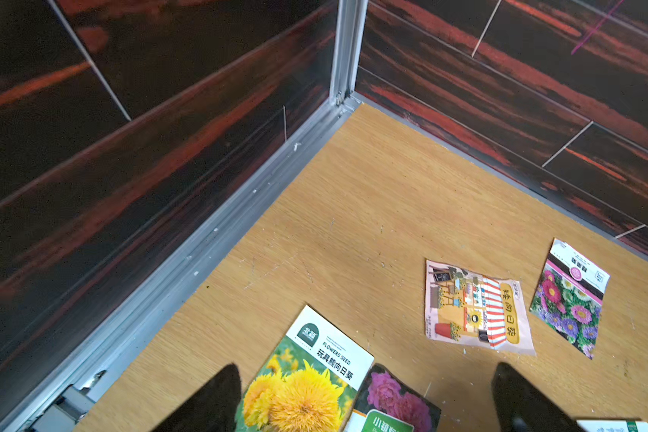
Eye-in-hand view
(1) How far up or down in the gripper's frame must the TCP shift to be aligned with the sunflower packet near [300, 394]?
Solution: 21.7 cm down
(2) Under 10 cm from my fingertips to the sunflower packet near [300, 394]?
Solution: No
